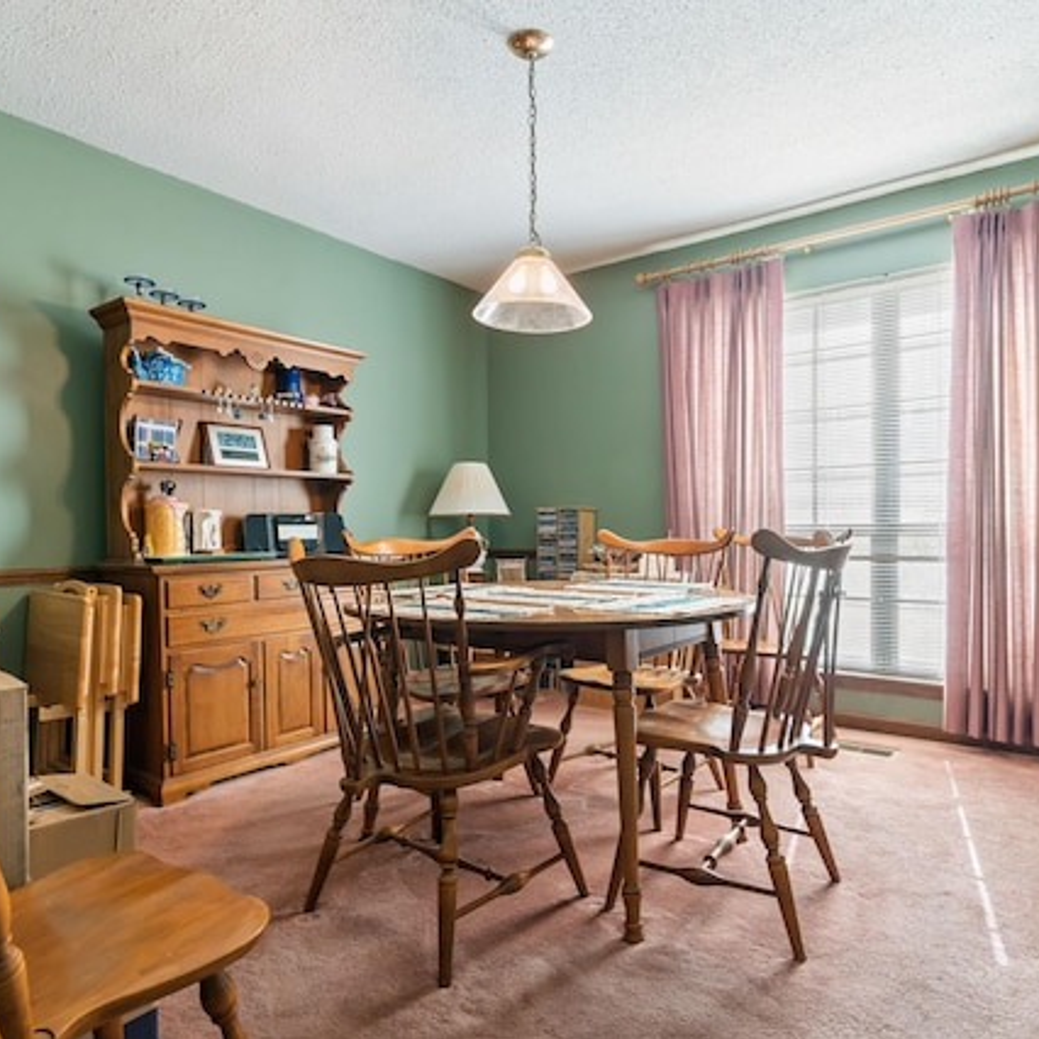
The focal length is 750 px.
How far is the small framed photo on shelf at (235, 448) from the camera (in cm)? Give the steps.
Edges: (202, 444), (266, 447)
Physical size ≈ 29.5 cm
Size in pixels = √((266 - 202)² + (447 - 444)²) = 64 px
Depth = focal length × physical size / size in pixels = 750 × 29.5 / 64 = 345.7 cm
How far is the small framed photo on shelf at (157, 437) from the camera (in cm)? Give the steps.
Edges: (130, 439), (179, 439)
Physical size ≈ 20.4 cm
Size in pixels = 179 - 130 = 49 px
Depth = focal length × physical size / size in pixels = 750 × 20.4 / 49 = 312.2 cm
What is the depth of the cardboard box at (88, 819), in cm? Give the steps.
Edges: (27, 824), (136, 824)
Physical size ≈ 20.4 cm
Size in pixels = 136 - 27 = 109 px
Depth = focal length × physical size / size in pixels = 750 × 20.4 / 109 = 140.4 cm
